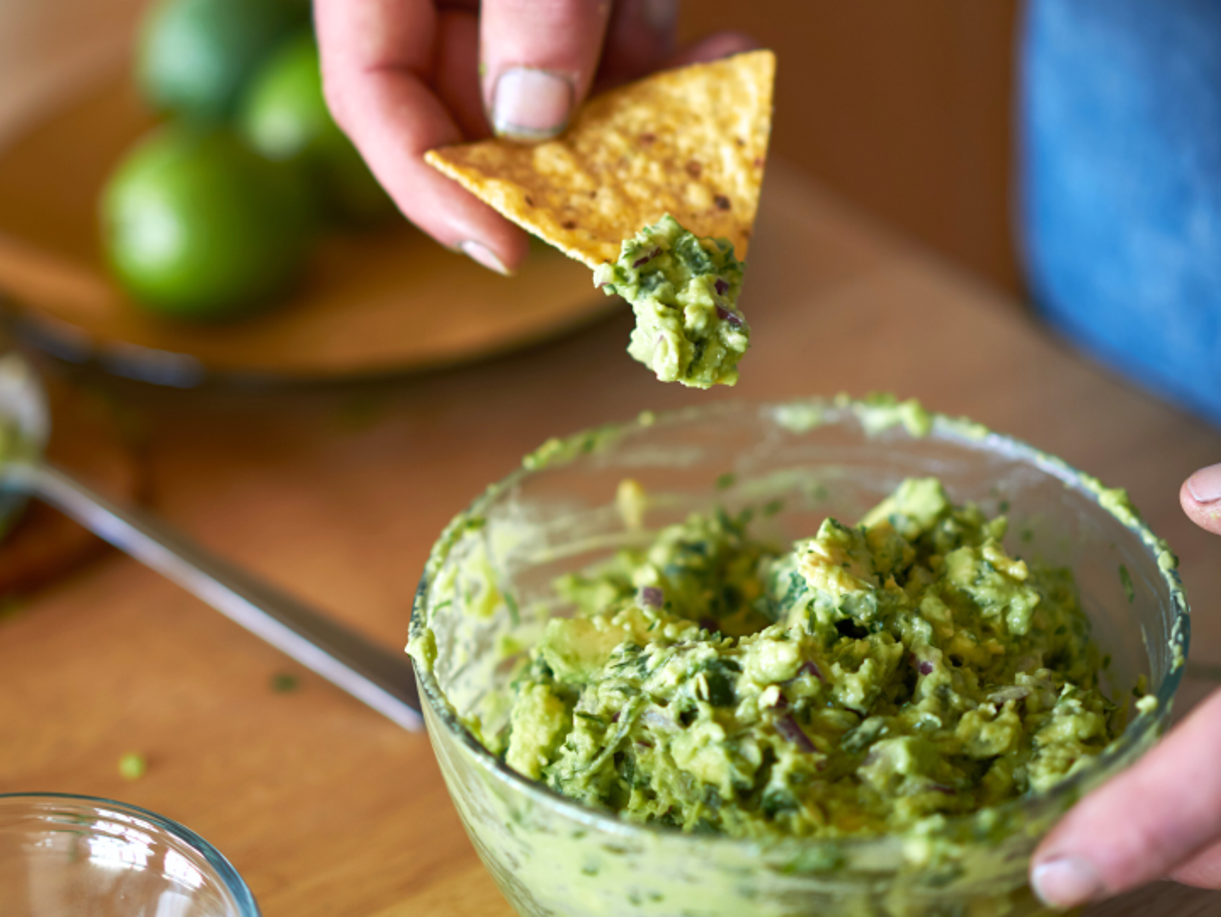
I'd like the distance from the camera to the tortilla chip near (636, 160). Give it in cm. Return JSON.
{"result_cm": 38.2}
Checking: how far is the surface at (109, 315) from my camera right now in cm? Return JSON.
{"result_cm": 50.2}
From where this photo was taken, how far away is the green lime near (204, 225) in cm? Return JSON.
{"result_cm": 48.6}
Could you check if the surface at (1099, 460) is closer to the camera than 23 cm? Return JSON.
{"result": false}
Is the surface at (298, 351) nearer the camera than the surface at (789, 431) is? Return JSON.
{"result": false}
